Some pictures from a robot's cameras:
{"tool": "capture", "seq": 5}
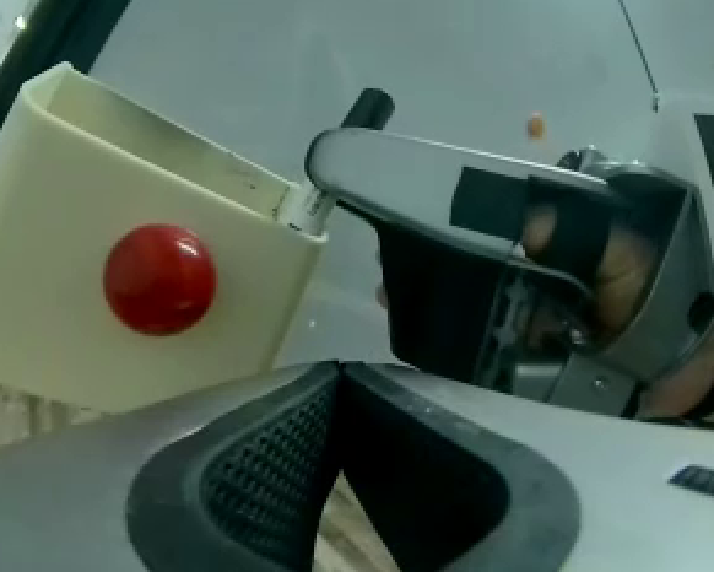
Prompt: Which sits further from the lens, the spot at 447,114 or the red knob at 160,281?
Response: the spot at 447,114

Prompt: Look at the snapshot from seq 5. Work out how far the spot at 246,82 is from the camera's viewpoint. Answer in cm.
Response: approx. 20.5 cm

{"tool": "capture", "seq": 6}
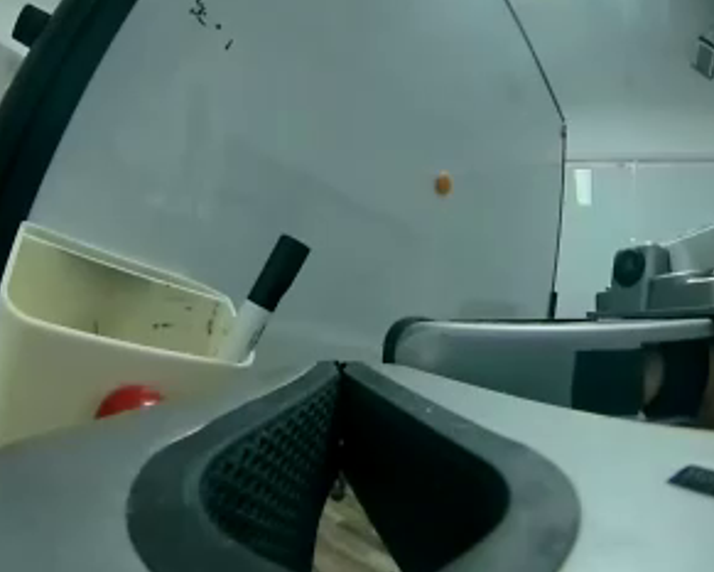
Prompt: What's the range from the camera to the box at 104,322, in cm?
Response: approx. 17.8 cm

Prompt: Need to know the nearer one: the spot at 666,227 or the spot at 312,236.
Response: the spot at 312,236

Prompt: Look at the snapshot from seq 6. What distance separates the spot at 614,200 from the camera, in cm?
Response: approx. 268.4 cm

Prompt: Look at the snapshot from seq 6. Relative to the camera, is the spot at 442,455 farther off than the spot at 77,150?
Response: no

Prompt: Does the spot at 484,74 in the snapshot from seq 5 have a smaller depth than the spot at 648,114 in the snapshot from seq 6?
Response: yes

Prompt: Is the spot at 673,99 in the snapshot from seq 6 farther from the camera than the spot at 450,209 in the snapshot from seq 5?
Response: yes

